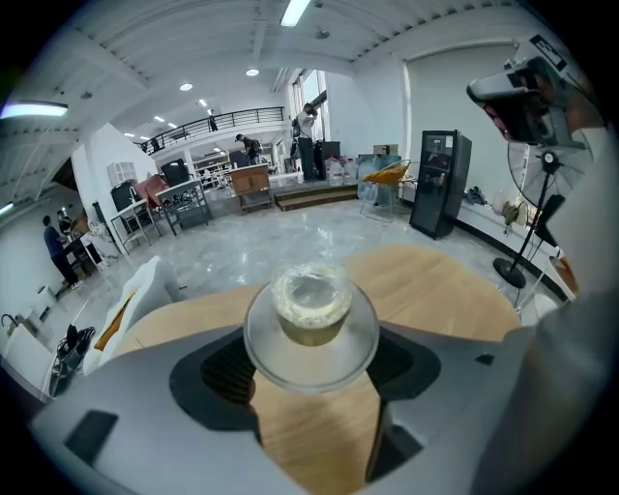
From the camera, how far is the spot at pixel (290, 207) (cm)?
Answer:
239.4 centimeters
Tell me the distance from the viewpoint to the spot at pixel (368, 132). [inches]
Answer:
99.9 inches
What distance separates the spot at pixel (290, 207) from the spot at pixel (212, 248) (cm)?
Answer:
137.6 centimeters
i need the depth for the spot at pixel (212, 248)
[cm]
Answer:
153.0 centimeters
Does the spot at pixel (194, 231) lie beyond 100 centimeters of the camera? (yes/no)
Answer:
yes
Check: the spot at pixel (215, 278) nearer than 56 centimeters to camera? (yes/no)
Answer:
no
